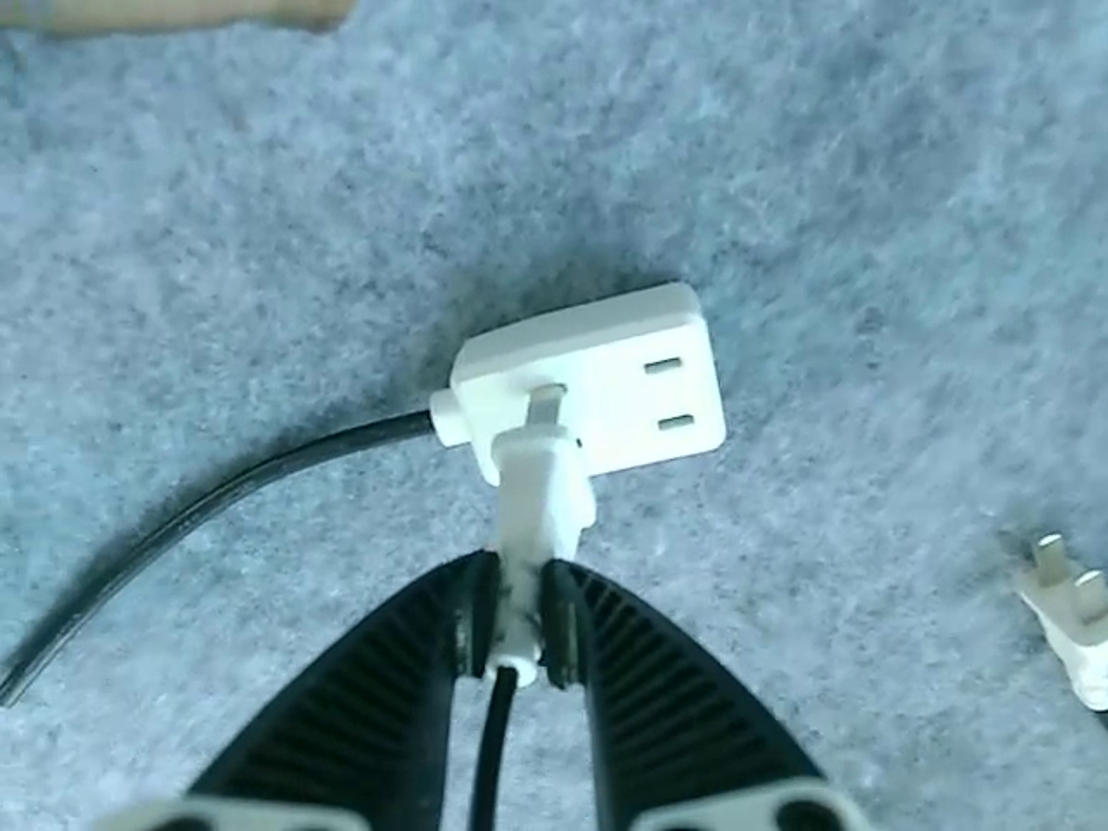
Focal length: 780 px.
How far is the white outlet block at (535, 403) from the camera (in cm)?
14.4
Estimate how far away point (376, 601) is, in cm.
17.4
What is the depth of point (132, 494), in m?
0.162
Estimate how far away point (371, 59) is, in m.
0.121
